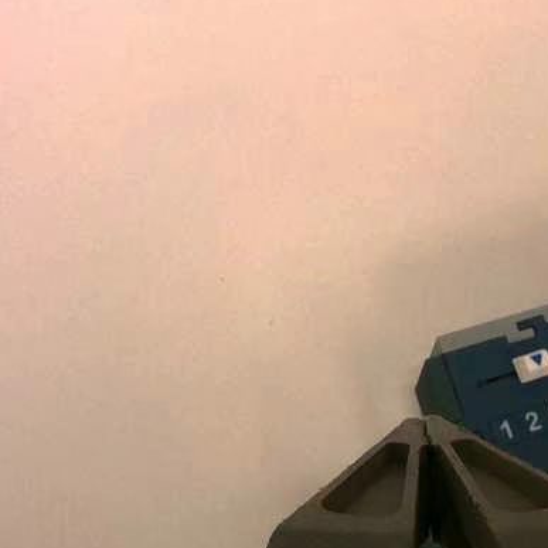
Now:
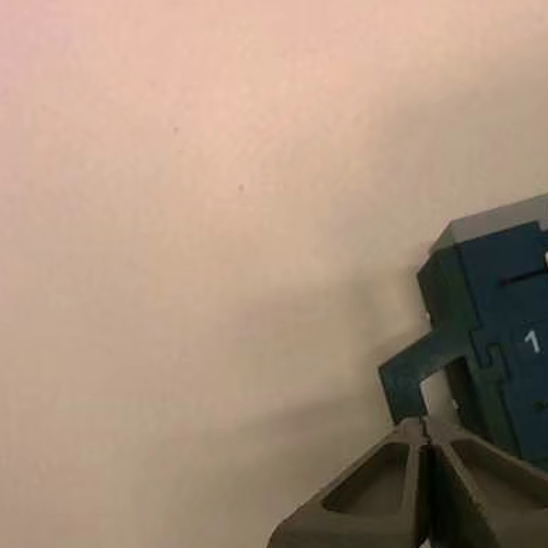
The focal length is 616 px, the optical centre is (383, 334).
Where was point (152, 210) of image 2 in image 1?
[199, 341]
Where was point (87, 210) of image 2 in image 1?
[147, 341]
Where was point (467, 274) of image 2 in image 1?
[452, 377]
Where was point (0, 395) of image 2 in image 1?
[59, 495]
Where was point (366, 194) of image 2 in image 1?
[372, 327]
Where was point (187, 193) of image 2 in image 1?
[228, 327]
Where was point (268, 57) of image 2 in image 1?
[296, 225]
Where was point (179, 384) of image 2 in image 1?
[212, 485]
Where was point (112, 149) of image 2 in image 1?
[171, 294]
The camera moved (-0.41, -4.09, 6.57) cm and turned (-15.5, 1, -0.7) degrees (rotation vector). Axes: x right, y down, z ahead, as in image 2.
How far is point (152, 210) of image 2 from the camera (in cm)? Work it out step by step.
Same point in image 1: (199, 341)
Lens distortion: small
Without the rotation = (199, 341) rotated by (15.5, -1, 0.7) degrees = (181, 168)
Shift in y = 168 - 210 = -42 px
Pixels from centre = 168 - 334 = -166 px
Depth = (focal length * move down - pixels from centre * move ahead) / shift = (616 * (-4.09) - (-166) * 6.57) / (-42) = (-2519.44 - (-1090.62)) / (-42) = -1428.82 / (-42) = 34.0 cm
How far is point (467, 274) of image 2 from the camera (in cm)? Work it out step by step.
Same point in image 1: (452, 377)
Lens distortion: small
Without the rotation = (452, 377) rotated by (15.5, -1, 0.7) degrees = (443, 209)
Shift in y = 209 - 274 = -65 px
Pixels from centre = 209 - 334 = -125 px
Depth = (focal length * move down - pixels from centre * move ahead) / shift = (616 * (-4.09) - (-125) * 6.57) / (-65) = (-2519.44 - (-821.25)) / (-65) = -1698.19 / (-65) = 26.1 cm
